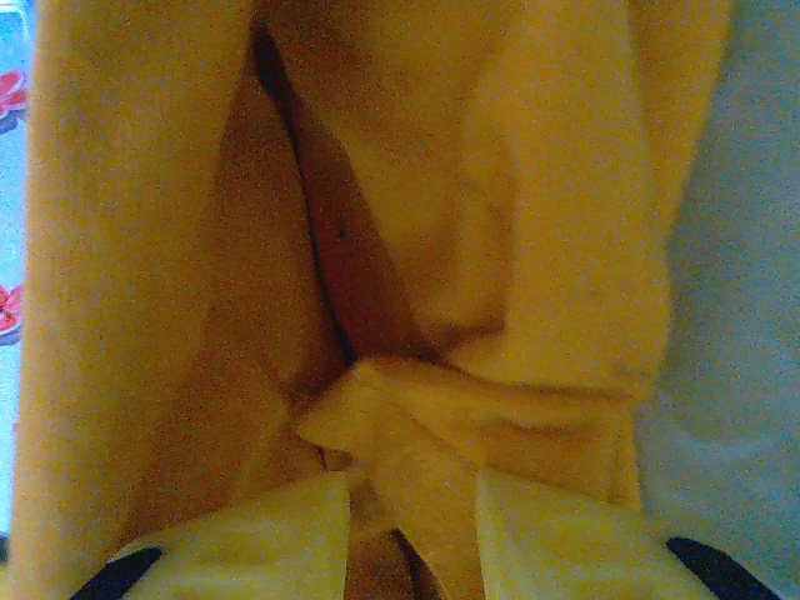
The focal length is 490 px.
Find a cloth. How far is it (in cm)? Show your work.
Location: (531, 268)
Endpoints: (27, 298), (668, 301)
Span in the image = √((668 - 27)² + (301 - 298)²) = 641 px
Real span ≈ 8.1 cm
Depth = focal length × real span / span in the image = 490 × 8.1 / 641 = 6.2 cm
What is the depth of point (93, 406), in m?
0.062
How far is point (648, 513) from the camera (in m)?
0.083
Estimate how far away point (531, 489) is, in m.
0.079
